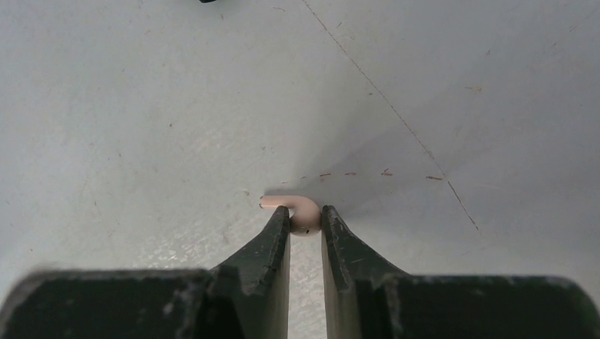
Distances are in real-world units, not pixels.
Measure how far the point at (387, 108) and the point at (580, 58) are from each other.
=> 6.7 centimeters
Find the distance between the point at (154, 262) and the camera.
=> 18.7 centimeters
Let me check the distance from the point at (502, 162) to the point at (154, 262).
=> 18.0 centimeters
How far do you reckon the point at (568, 140) is from the point at (390, 35)?
=> 7.6 centimeters
If you measured from the camera, would the point at (137, 46) or the point at (387, 108) be closer?
=> The point at (387, 108)
What's the depth of the point at (580, 58) in this frame?
=> 11.1 centimeters
How far does the camera sit from the point at (502, 162)?
=> 12.6 centimeters
